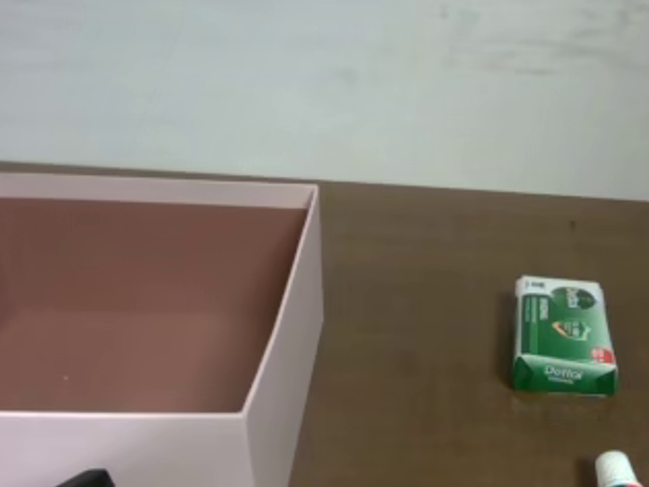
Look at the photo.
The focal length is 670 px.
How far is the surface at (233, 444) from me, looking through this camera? The depth is 0.225 m.
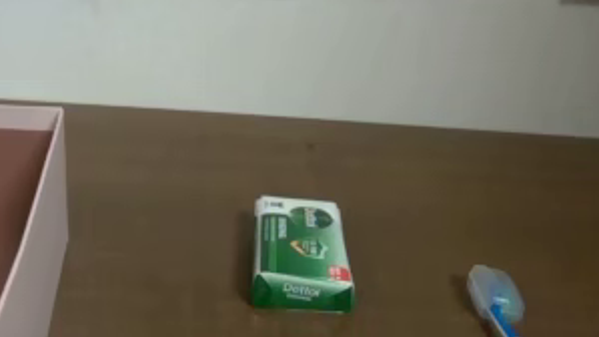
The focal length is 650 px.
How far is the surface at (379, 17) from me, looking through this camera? The depth is 0.610 m.
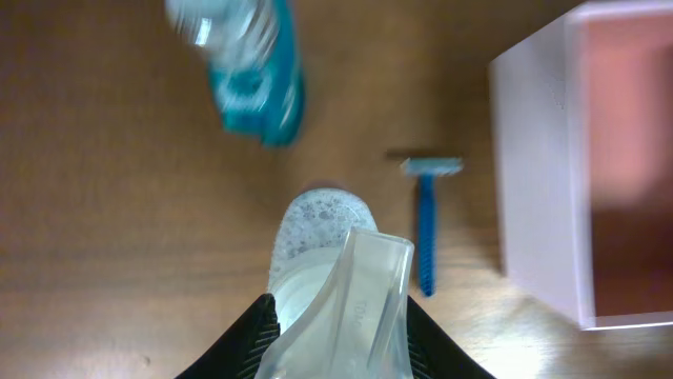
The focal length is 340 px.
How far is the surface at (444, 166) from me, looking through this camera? The depth is 0.269 m.
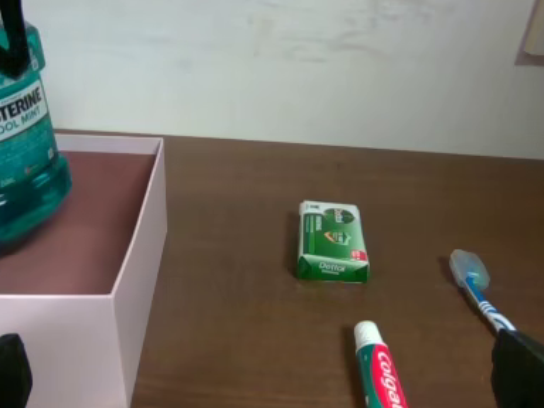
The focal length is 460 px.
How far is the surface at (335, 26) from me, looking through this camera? The depth is 0.557 m.
